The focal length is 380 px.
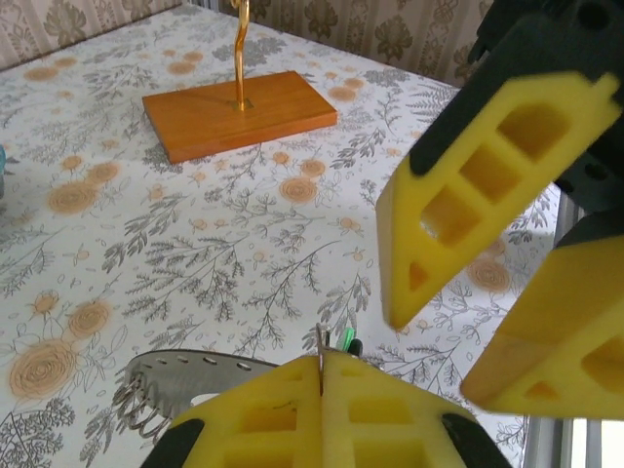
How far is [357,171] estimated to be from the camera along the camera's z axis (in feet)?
1.406

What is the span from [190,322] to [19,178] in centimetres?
24.9

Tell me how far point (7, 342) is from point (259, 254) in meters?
0.193

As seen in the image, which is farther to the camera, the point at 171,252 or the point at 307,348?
the point at 171,252

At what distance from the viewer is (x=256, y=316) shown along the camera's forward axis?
0.298 metres

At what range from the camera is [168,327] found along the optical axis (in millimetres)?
285

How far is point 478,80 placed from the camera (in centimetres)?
7.6

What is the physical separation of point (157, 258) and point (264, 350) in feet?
0.414

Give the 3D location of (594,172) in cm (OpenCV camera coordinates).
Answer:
(8.3, -1.9, 11.2)

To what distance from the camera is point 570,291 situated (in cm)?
9.1

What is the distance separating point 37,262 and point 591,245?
37.1 centimetres

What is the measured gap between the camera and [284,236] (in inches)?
13.98

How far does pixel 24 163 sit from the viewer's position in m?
0.390

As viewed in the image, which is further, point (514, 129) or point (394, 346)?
point (394, 346)

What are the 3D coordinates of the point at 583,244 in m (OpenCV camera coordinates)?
(0.076, 0.003, 0.106)

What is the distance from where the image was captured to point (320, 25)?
68.9 cm

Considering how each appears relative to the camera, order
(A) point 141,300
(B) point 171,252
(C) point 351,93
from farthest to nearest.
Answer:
(C) point 351,93 > (B) point 171,252 > (A) point 141,300

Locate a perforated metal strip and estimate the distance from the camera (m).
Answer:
(185, 371), 0.121 m
